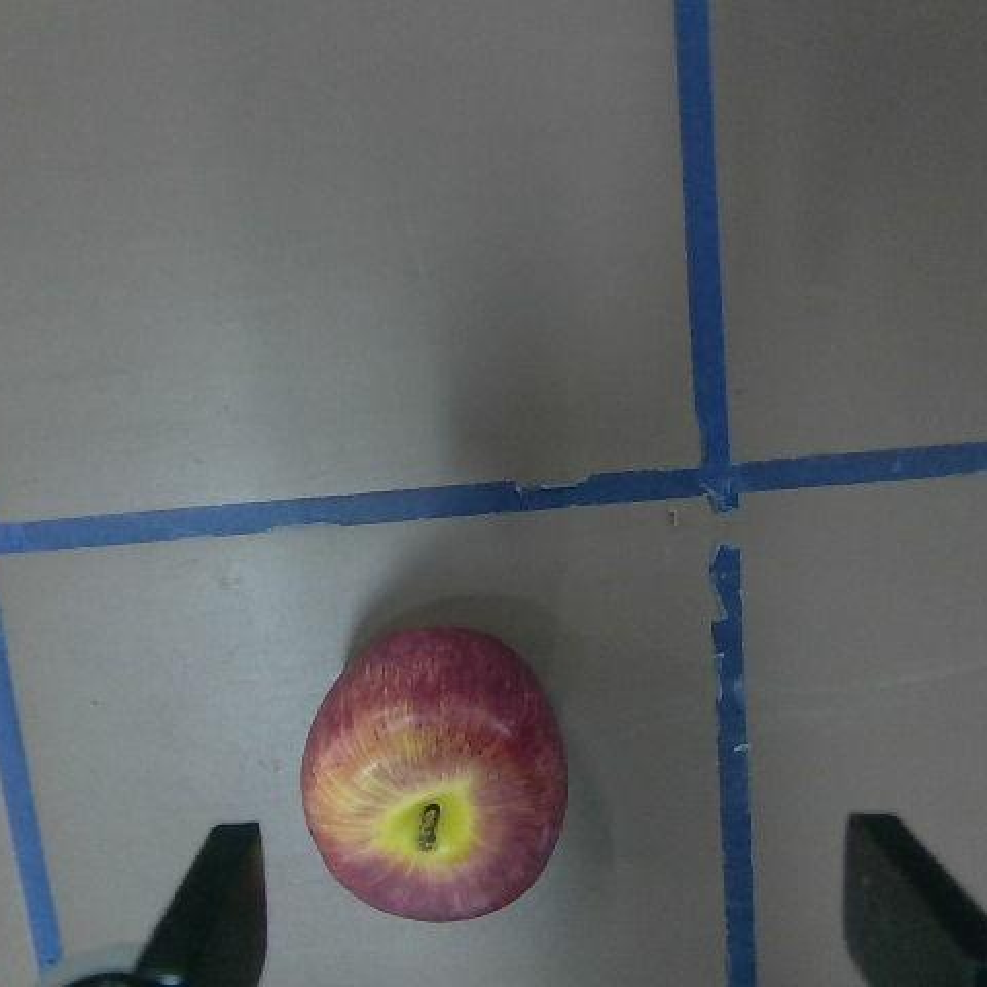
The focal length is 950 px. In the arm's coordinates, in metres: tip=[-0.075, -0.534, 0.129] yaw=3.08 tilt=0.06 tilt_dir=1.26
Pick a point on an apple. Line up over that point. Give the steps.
Apple: at (434, 751)
Going straight down, the gripper lands at: (522, 595)
Gap right in the picture ≈ -0.026 m
Gap up in the picture ≈ -0.025 m
Picture right, in the arm's axes = (cos(yaw), sin(yaw)) = (cos(3.08), sin(3.08)) = (-0.998, 0.062)
Picture up, in the arm's axes = (-sin(yaw), cos(yaw)) = (-0.062, -0.998)
Move = gap right × picture right + gap up × picture up = -0.026 × (-0.998, 0.062) + (-0.025) × (-0.062, -0.998) = (0.027, 0.023) m
New position = tip + move = (-0.075, -0.534) + (0.027, 0.023) = (-0.048, -0.511) m
Distance to move = √(0.027² + 0.023²) = 0.035 m
Lined up before moving (within 0.02 m)? 0.035 ≥ 0.02, so no
